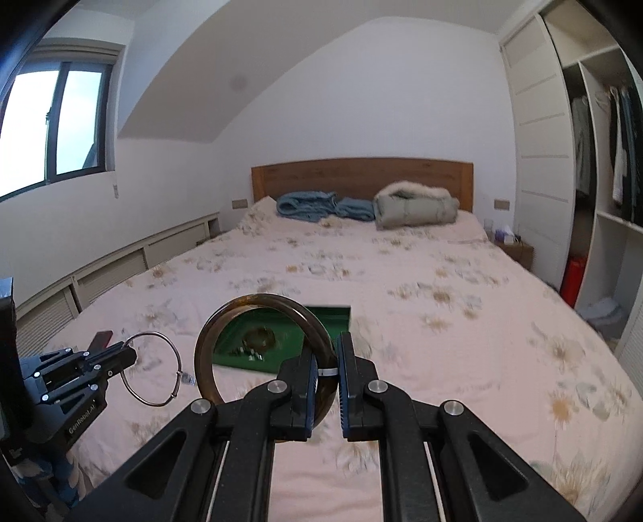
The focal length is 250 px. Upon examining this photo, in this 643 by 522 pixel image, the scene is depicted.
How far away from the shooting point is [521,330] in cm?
47.6

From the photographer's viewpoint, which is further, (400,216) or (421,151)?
(421,151)

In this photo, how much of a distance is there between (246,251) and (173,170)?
1133 millimetres

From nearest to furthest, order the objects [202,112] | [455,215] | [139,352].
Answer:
[139,352] < [455,215] < [202,112]

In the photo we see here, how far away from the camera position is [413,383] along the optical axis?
1.298 ft

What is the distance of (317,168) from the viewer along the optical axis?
186.6 cm

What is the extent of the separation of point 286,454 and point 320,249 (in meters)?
0.980

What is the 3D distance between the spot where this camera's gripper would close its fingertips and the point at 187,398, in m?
0.409

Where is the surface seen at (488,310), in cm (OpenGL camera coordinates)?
(44.9, -10.2, -58.1)

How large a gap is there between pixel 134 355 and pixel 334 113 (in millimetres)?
2086

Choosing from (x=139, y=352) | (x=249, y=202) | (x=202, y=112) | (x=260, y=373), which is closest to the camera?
(x=260, y=373)

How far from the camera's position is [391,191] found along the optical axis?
1546mm

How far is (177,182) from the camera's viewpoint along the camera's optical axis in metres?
1.642

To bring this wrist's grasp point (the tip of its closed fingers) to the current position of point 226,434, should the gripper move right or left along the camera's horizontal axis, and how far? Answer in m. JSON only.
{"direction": "left", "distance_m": 0.033}

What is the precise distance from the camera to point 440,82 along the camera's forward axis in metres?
1.419

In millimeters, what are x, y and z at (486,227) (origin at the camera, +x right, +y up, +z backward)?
(1310, 385, -1723)

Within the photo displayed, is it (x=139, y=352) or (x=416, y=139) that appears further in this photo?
(x=416, y=139)

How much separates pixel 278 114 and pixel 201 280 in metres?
1.664

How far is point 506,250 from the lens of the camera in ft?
4.774

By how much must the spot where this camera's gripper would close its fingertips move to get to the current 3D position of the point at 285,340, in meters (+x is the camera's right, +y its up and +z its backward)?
(-0.096, -0.114, -0.416)

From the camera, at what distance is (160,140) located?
136.6 cm

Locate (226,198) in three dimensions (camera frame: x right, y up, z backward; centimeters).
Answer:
(-96.7, 73.2, -218.2)

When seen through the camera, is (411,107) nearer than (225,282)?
No

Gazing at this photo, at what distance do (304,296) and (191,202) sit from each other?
1.701 meters

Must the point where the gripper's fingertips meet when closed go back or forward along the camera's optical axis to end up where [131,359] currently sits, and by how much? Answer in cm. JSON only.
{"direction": "forward", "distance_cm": 3.6}

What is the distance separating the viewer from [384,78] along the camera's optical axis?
1.515 meters

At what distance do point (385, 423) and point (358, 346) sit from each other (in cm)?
46.2
